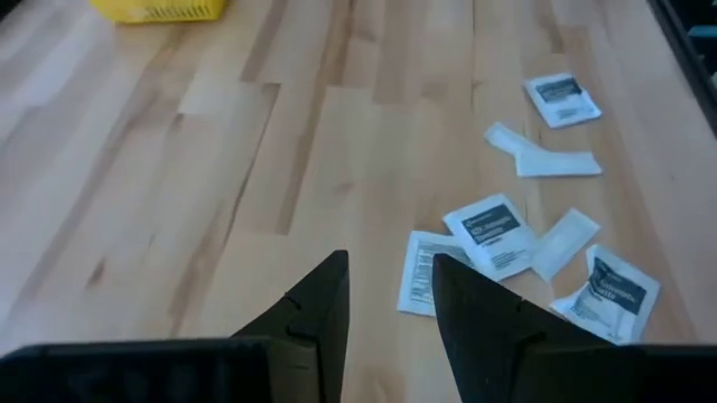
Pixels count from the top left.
Fingertips to the packet at pixel [491, 231], what's the distance? 0.157 m
